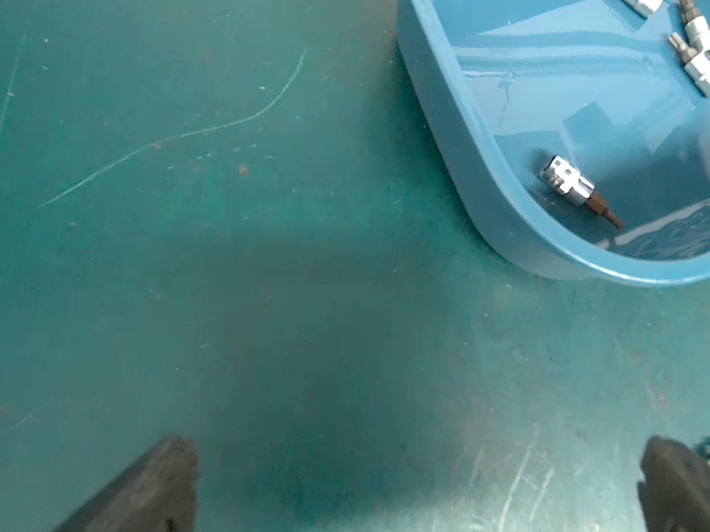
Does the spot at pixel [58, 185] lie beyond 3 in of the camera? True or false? True
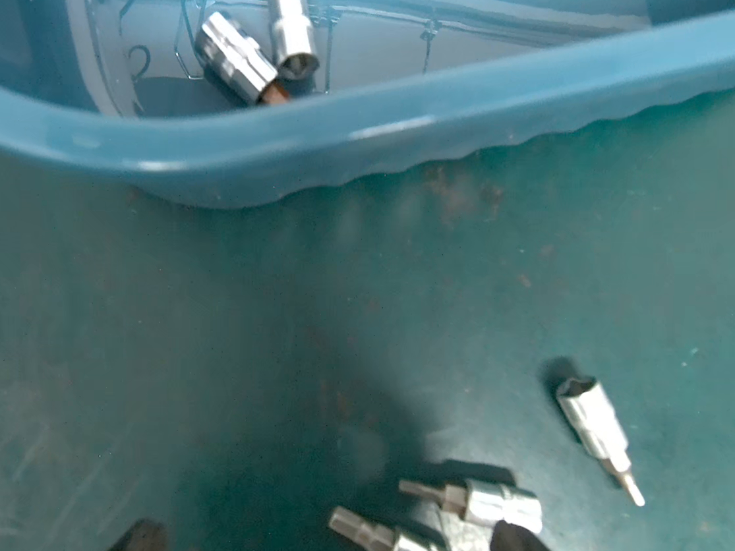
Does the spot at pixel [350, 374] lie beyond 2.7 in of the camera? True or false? True
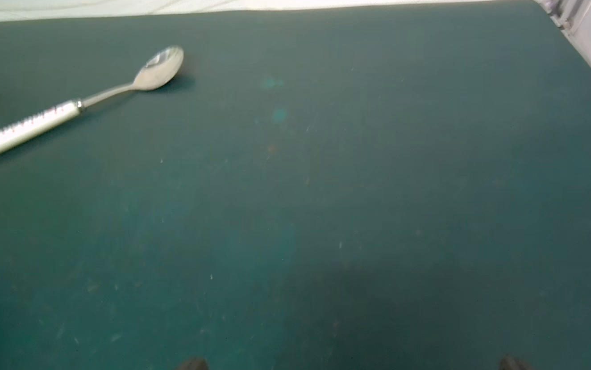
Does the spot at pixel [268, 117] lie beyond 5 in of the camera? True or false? True
